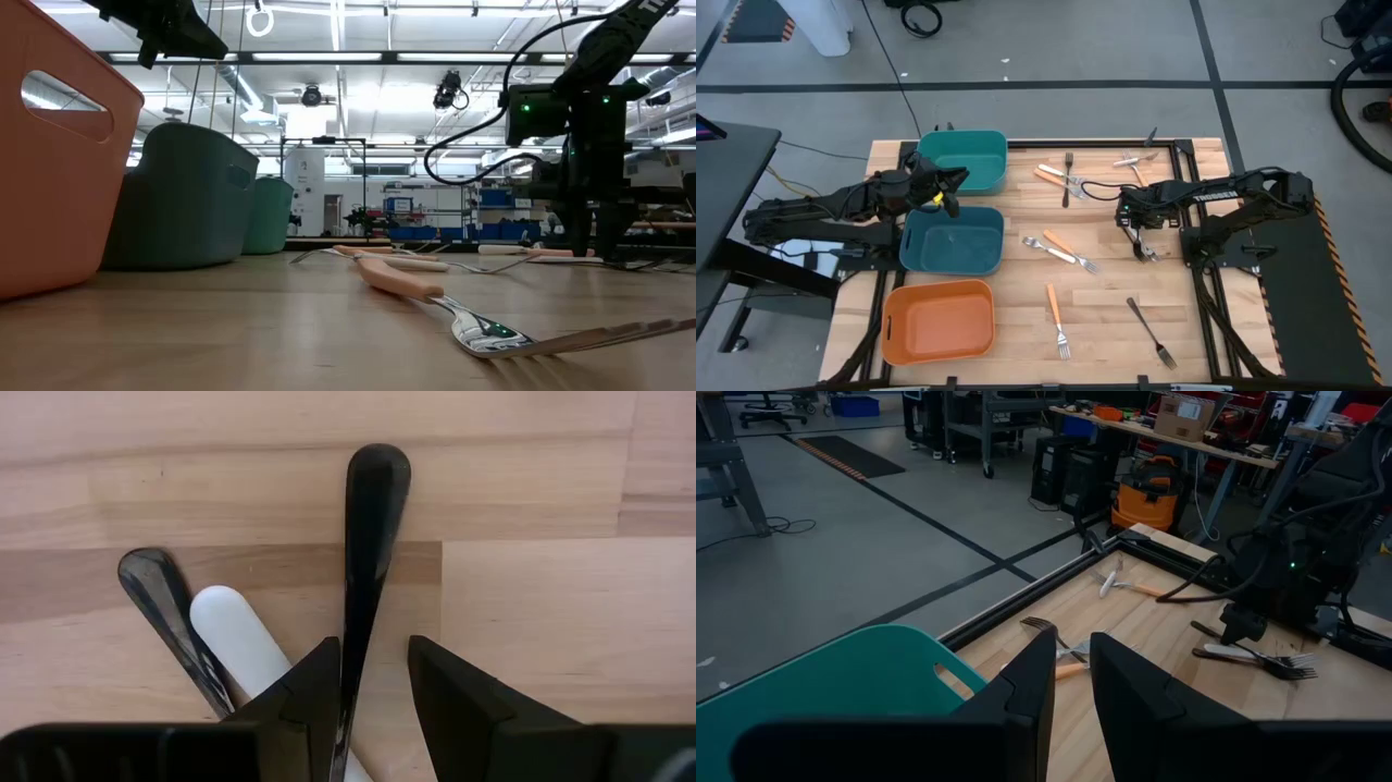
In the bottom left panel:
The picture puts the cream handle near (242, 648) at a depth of 0.107 metres.
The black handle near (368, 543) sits 0.098 metres from the camera.
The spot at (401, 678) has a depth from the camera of 0.110 metres.
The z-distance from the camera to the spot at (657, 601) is 0.101 metres.
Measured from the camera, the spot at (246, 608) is 0.105 metres away.
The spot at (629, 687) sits 0.107 metres from the camera.
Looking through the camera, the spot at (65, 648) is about 0.113 metres away.
